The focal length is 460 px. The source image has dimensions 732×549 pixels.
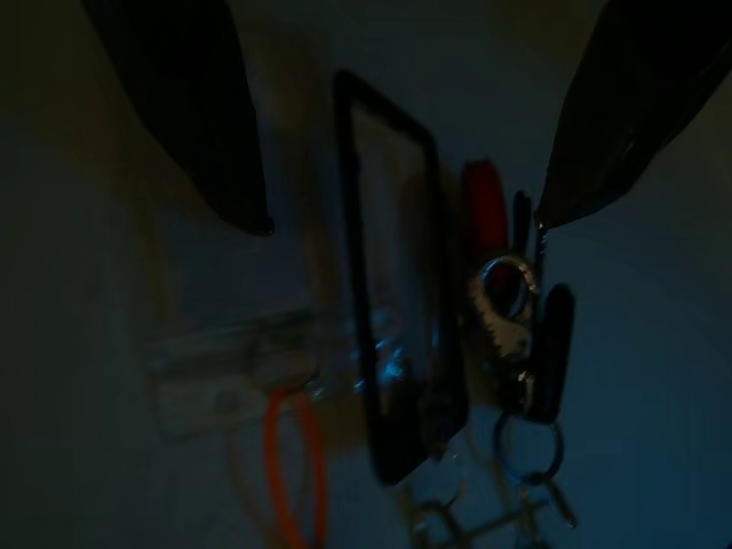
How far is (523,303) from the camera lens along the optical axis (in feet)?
0.439

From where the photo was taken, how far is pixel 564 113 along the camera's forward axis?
0.092 metres

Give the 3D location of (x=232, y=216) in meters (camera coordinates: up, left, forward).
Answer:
(0.014, 0.028, 0.095)

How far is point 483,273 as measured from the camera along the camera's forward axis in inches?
5.12

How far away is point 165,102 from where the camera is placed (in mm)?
71

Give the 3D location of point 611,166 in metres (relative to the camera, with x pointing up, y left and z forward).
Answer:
(0.021, -0.044, 0.081)

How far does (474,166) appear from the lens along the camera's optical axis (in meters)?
0.140

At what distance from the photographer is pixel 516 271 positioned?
13.7cm

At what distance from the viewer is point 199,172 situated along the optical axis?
80 mm

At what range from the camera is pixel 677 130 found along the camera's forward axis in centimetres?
7.5

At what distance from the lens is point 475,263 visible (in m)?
0.133
